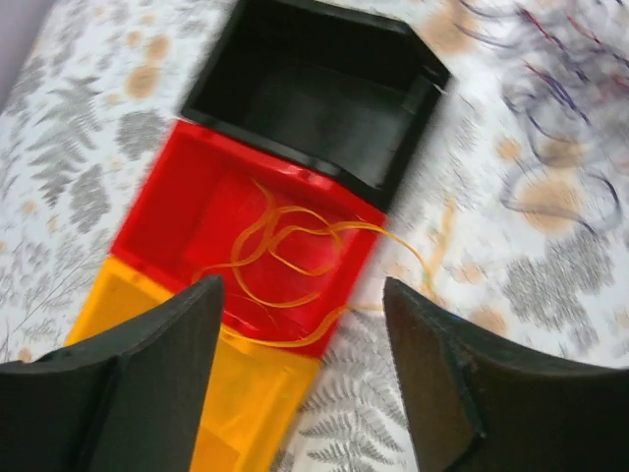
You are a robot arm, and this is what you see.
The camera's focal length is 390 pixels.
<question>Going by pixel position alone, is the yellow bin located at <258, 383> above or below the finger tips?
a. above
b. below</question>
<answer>b. below</answer>
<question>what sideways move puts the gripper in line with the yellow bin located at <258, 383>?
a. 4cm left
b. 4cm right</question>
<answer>a. 4cm left</answer>
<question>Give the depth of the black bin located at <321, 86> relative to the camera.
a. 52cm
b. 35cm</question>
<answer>b. 35cm</answer>
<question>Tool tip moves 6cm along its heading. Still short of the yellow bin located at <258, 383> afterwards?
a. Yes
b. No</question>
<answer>b. No</answer>
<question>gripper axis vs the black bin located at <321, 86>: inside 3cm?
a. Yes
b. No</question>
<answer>b. No</answer>
